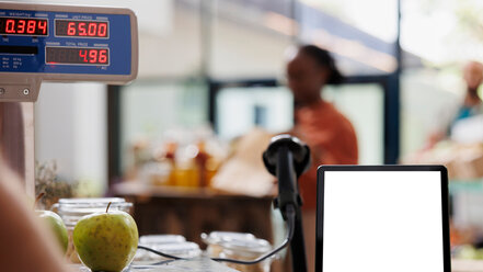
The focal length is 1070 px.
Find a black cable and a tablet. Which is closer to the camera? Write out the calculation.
Black cable: pixel (260, 259), depth ≈ 151.6 cm
Tablet: pixel (383, 267), depth ≈ 131.8 cm
Comparison: 131.8 < 151.6
Answer: tablet
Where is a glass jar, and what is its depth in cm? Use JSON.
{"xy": [83, 210], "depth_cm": 147.7}
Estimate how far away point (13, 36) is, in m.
1.396
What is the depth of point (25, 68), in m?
1.409
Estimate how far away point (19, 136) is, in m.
1.492
